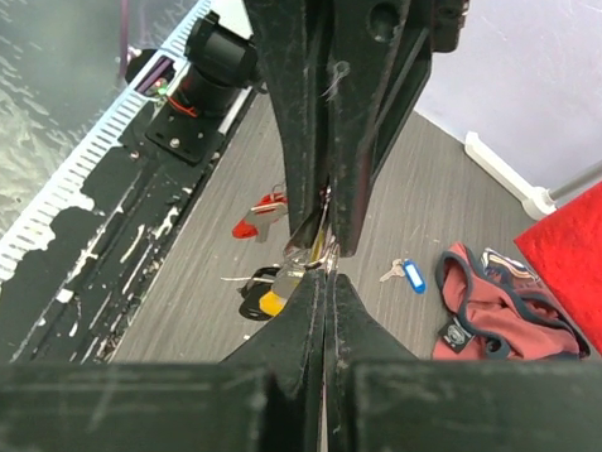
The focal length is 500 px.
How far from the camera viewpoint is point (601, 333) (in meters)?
0.56

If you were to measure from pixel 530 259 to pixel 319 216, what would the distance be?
525mm

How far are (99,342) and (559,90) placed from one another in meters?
0.80

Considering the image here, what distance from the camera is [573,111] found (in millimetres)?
837

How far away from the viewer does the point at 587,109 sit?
0.82 metres

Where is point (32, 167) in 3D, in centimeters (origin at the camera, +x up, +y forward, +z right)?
(5.9, 51.4, -27.0)

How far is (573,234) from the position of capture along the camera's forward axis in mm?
553

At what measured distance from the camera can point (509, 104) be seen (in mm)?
864

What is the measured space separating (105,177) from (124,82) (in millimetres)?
139

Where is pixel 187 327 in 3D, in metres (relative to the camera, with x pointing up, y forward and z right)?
(-0.103, 0.512, -0.115)

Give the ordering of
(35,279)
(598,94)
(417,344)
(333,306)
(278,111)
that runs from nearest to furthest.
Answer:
(333,306) → (278,111) → (35,279) → (417,344) → (598,94)

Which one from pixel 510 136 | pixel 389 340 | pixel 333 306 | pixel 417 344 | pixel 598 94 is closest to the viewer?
pixel 389 340

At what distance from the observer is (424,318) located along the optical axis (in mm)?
659

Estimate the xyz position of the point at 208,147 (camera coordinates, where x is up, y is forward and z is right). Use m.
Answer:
(0.098, 0.621, -0.113)

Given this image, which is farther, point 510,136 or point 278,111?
point 510,136

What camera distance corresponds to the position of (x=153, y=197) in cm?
56.0

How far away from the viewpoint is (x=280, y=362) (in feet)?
0.27

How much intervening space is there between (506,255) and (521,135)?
0.26 metres

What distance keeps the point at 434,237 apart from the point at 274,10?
0.65 m

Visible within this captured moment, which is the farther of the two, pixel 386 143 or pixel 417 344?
pixel 417 344

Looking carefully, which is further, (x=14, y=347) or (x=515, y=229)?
(x=515, y=229)

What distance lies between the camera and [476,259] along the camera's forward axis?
0.76 meters

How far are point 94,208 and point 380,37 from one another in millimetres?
465
